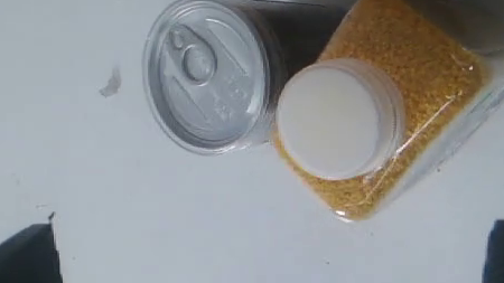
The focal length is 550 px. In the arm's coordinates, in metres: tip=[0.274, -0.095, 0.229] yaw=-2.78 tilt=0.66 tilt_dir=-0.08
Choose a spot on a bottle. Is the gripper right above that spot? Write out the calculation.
Bottle: at (379, 106)
Spot straight below the gripper: (502, 144)
Error right in the image ≈ -0.004 m
Error up in the image ≈ 0.029 m
Image right, in the arm's axes = (cos(yaw), sin(yaw)) = (cos(-2.78), sin(-2.78)) = (-0.935, -0.354)
Image up, in the arm's axes = (-sin(yaw), cos(yaw)) = (0.354, -0.935)
Move = error right · image right + error up · image up = -0.004 · (-0.935, -0.354) + 0.029 · (0.354, -0.935) = (0.014, -0.026) m
Goal = tip + move = (0.274, -0.095) + (0.014, -0.026) = (0.288, -0.121) m
Length of the move = √(0.014² + (-0.026)²) = 0.030 m
Lined up (within 0.02 m)? 0.030 ≥ 0.02, so no
